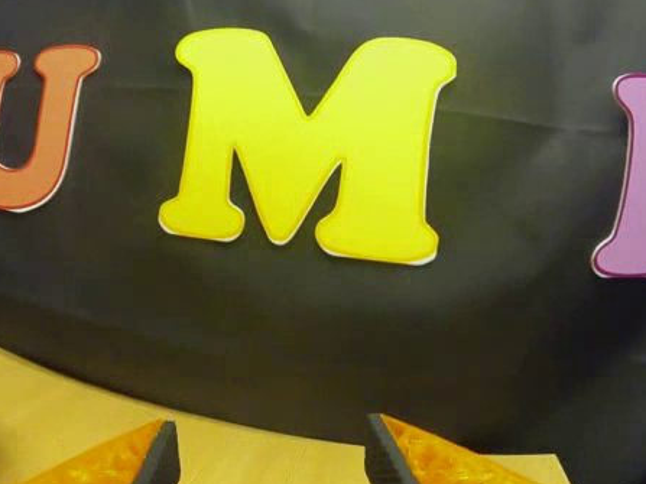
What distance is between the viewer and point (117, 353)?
0.663 metres

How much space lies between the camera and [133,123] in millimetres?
578

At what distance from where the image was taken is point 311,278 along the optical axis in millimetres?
578

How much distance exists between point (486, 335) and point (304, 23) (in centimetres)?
51.6

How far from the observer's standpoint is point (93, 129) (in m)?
0.588

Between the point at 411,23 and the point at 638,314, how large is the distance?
54.0 cm

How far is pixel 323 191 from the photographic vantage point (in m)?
0.554

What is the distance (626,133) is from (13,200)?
2.960 feet

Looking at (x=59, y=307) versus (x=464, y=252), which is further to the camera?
(x=59, y=307)

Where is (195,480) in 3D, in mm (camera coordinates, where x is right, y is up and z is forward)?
(-161, -368, 528)

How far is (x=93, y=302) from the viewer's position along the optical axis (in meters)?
0.636

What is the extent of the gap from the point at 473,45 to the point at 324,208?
11.92 inches

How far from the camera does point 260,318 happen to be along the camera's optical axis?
1.983 feet

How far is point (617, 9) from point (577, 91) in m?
0.182

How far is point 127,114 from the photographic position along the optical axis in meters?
0.578

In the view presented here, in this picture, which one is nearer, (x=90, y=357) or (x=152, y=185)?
(x=152, y=185)

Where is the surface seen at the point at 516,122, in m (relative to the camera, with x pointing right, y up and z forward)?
(0.239, 0.161, 0.511)

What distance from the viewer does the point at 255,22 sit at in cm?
54.2

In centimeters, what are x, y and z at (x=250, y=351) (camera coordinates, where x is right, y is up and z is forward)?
(-9.9, -17.6, 62.4)

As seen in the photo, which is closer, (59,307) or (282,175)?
(282,175)

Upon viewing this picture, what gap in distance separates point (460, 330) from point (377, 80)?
14.58 inches
